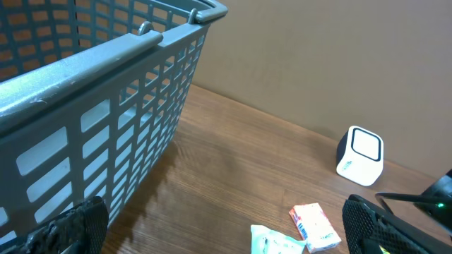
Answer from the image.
Query: Camera view: the pale green toilet tissue pack left or right of the gripper?
Result: Right
Query: How far does the camera sit from the pale green toilet tissue pack? A rough figure will do. Write numbers in words.
Result: Three hundred twenty-nine millimetres
